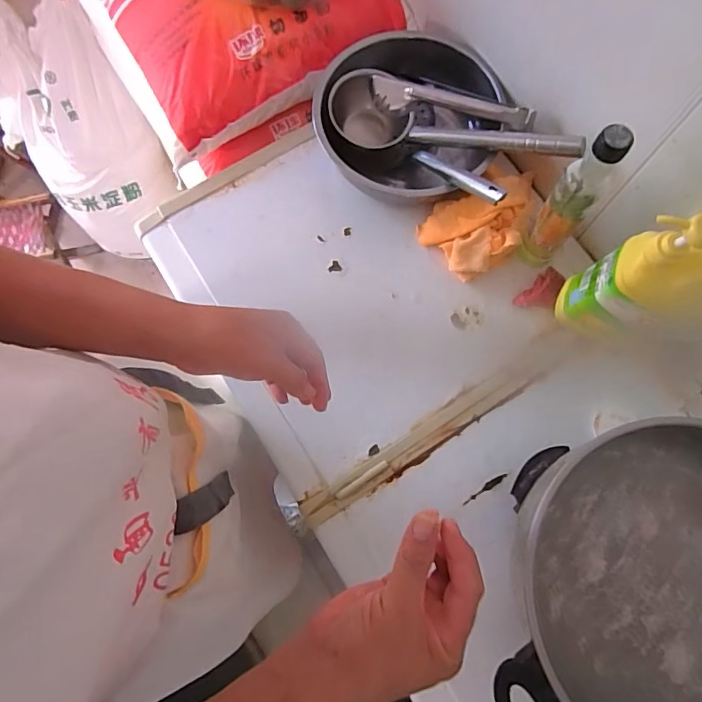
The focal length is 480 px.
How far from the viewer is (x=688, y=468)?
0.489 m

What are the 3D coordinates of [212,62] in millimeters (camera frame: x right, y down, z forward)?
(-201, -420, 698)

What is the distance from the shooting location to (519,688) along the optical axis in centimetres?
39.3

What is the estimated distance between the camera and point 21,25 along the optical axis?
1.116 m

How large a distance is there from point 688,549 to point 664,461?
85mm

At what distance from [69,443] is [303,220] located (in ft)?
1.713

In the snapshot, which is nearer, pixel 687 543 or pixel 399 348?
pixel 687 543

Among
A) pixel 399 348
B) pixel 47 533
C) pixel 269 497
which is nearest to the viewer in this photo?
pixel 47 533

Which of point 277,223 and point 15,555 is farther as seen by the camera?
point 277,223

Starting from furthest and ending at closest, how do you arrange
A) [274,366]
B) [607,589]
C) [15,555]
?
1. [607,589]
2. [274,366]
3. [15,555]

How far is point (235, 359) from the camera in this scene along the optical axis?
1.262 ft

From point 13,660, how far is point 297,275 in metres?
0.545

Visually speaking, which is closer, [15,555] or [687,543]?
[15,555]

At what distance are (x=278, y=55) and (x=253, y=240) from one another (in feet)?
0.915

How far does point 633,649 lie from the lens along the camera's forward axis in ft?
1.482

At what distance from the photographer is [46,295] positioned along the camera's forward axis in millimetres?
357

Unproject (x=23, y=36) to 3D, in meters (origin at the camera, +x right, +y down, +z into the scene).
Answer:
(-0.769, -0.739, 1.126)

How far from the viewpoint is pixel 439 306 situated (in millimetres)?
674

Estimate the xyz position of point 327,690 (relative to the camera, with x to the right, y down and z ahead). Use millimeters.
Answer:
(-15, 219, 309)

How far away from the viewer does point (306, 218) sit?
69.4cm

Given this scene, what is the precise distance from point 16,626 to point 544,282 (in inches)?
25.40

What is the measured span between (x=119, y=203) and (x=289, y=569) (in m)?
1.086

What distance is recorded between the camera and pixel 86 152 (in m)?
1.237
